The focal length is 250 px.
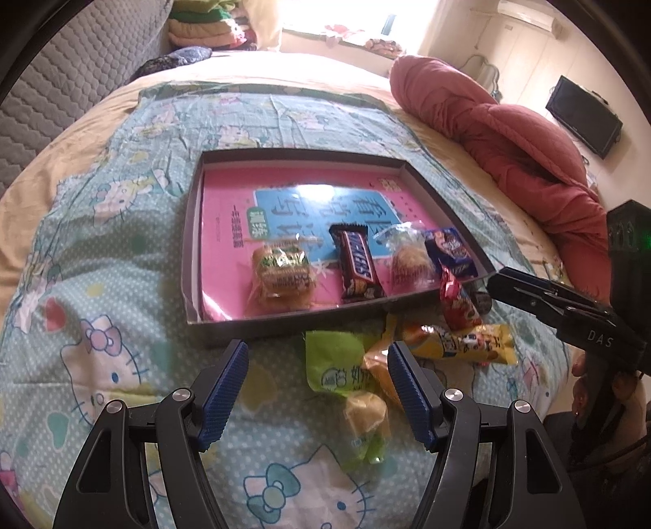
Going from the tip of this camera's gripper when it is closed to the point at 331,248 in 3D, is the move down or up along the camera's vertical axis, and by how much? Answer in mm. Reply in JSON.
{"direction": "up", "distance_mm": 64}

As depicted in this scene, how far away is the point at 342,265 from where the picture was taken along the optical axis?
21.4 centimetres

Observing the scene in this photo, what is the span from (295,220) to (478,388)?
0.798ft

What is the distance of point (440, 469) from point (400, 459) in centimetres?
12.2

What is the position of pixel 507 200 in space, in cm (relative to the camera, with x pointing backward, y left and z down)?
(-53.4, -52.4, -21.9)

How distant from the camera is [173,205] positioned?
22.4cm

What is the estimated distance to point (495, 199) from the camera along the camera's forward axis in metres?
0.488

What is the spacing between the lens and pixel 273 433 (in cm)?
13.3

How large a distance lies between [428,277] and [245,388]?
0.582 feet

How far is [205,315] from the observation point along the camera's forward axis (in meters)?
0.159

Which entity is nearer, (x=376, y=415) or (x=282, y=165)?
(x=376, y=415)

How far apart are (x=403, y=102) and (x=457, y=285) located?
2.713 ft

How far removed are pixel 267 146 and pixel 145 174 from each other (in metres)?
0.186

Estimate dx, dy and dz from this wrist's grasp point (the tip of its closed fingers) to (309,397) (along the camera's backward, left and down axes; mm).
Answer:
(-24, 8, 44)

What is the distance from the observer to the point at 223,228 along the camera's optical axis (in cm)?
22.2

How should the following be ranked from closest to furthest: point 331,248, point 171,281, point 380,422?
1. point 380,422
2. point 171,281
3. point 331,248

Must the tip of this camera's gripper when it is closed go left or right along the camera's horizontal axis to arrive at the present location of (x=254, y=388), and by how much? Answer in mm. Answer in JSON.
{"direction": "left", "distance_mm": 43}

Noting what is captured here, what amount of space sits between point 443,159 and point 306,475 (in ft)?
2.145

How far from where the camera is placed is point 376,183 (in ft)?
1.099

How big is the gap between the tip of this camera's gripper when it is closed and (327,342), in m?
0.016

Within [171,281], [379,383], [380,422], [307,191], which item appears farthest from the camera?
[307,191]

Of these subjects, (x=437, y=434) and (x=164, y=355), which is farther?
(x=164, y=355)

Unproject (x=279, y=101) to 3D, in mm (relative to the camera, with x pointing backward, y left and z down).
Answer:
(-468, 94, -409)

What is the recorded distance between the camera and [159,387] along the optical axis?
0.403 feet

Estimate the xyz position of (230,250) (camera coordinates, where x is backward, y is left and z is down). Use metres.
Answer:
(-0.208, 0.079, -0.025)

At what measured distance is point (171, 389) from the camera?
4.95 inches

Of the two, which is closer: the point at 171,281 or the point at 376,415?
the point at 376,415
